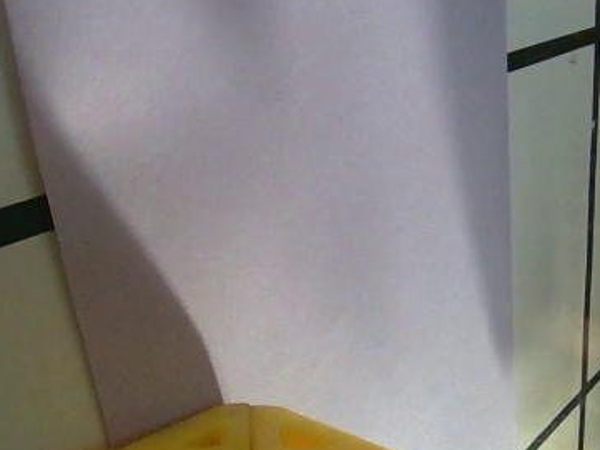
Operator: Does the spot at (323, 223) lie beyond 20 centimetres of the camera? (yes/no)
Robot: No.
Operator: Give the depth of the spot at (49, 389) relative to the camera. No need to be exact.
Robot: 7 centimetres, roughly.
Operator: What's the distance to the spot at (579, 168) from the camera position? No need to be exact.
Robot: The spot at (579, 168) sits about 17 centimetres away.
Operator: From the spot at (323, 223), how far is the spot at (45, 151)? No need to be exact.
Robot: 5 centimetres or so.
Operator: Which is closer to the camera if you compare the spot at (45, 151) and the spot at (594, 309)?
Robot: The spot at (45, 151).
